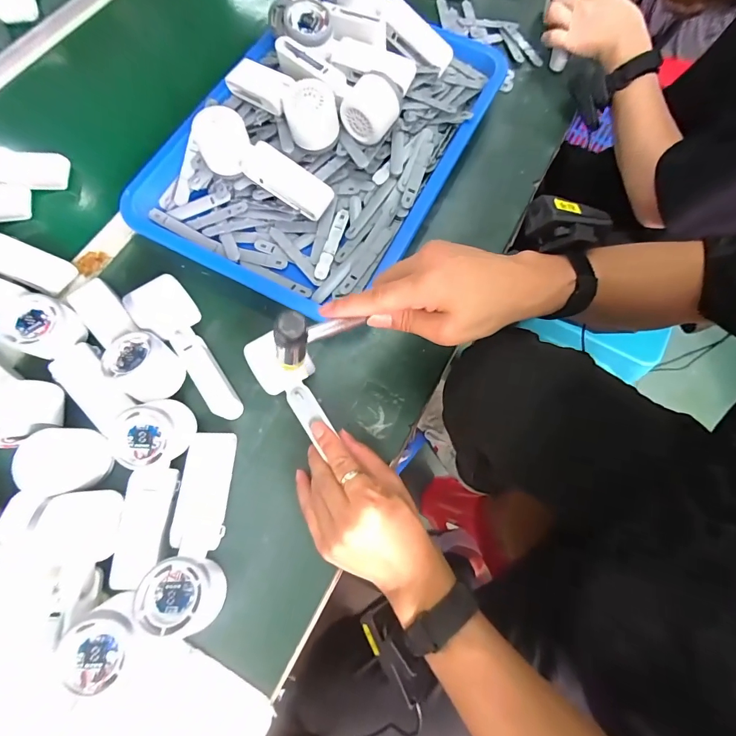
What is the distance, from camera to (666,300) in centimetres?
35.5

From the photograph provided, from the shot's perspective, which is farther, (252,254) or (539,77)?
(539,77)

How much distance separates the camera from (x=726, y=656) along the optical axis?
0.760 feet

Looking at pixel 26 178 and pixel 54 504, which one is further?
pixel 26 178

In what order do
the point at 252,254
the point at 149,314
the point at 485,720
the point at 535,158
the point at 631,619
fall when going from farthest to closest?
1. the point at 535,158
2. the point at 252,254
3. the point at 149,314
4. the point at 631,619
5. the point at 485,720

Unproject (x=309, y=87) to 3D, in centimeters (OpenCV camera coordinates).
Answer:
(-6.6, -31.4, 41.6)

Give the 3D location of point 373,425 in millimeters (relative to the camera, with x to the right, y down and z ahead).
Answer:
(6, 59, 393)

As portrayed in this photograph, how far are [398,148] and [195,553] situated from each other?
0.50 meters

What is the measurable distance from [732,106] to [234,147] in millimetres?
546

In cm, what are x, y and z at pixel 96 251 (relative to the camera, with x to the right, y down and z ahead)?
(-32.8, -14.1, 45.3)

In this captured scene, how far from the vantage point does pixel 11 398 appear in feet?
1.14

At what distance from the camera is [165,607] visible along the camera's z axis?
30.1 cm

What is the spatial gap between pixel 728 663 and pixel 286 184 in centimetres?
53.9

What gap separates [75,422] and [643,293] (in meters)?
0.56

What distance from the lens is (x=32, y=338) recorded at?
368 mm

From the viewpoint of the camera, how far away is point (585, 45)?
492mm

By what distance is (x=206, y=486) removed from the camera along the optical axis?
0.36 m

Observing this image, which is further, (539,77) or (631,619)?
(539,77)

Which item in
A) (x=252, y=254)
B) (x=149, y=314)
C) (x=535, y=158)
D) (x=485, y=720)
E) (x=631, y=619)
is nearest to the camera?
(x=485, y=720)

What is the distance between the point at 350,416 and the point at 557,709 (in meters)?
0.28

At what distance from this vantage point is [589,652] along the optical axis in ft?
1.23

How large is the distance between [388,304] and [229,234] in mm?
273

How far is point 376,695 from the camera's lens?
0.49 metres
